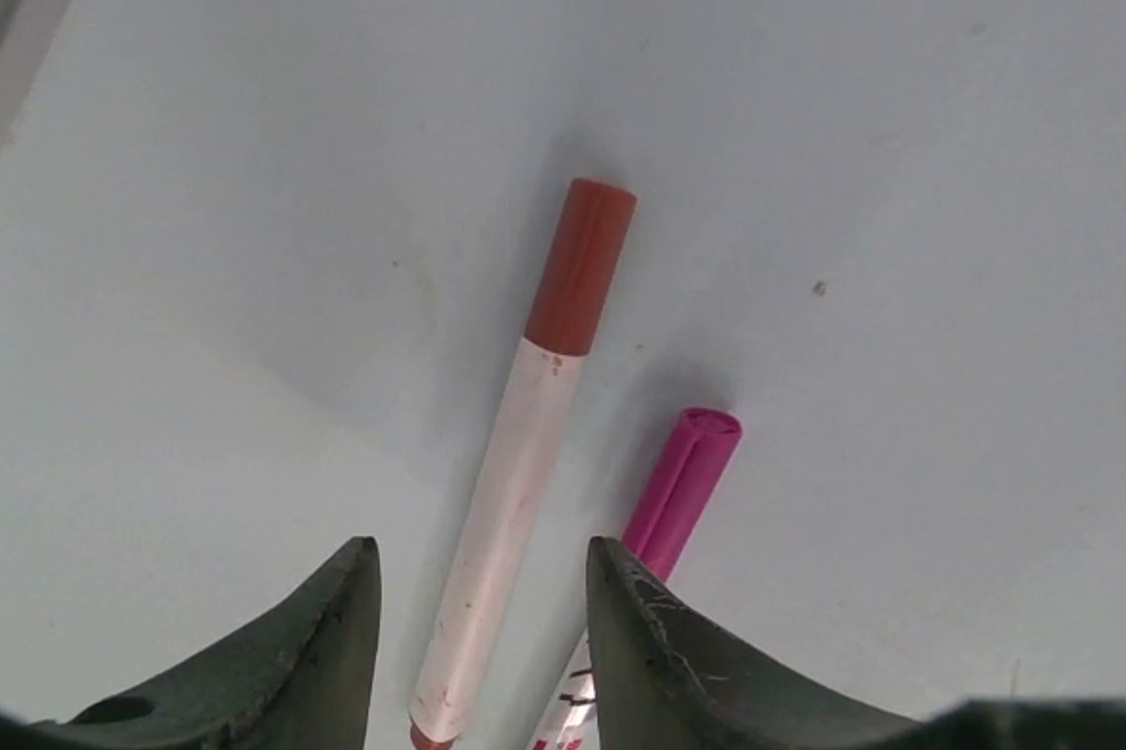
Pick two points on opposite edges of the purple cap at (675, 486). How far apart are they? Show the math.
Physical span ≈ 1.2 cm
Edge pixels: (651, 474), (706, 502)
Apparent span = sqrt((706 - 651)^2 + (502 - 474)^2) = 62 px
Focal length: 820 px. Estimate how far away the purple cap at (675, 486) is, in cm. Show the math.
Distance = focal length * physical span / apparent span = 820 * 1.2 / 62 = 15.9 cm
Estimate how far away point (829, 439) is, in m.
0.16
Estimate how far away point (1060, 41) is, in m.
0.14
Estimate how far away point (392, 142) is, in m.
0.15
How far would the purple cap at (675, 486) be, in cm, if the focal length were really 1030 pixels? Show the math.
Distance = focal length * physical span / apparent span = 1030 * 1.2 / 62 = 19.9 cm
